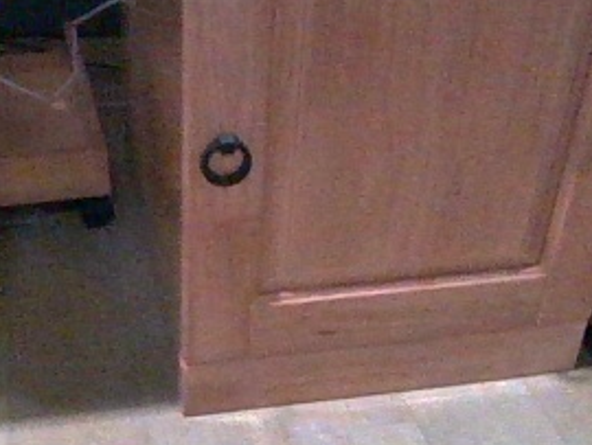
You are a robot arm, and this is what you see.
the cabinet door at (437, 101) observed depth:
73.1 cm.
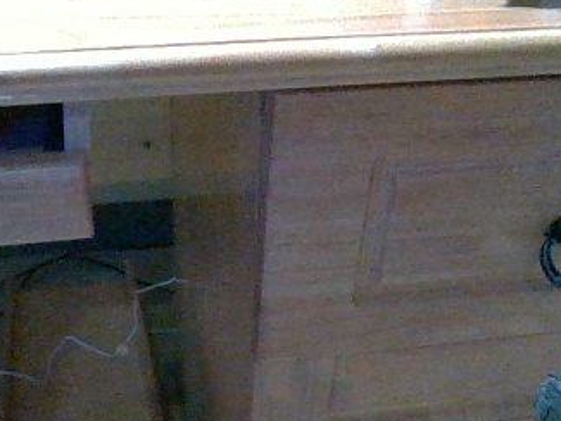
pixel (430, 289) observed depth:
46.8 cm.
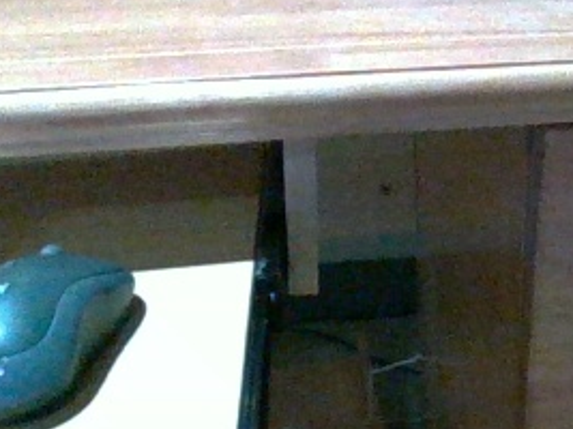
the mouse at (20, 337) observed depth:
28.8 cm.
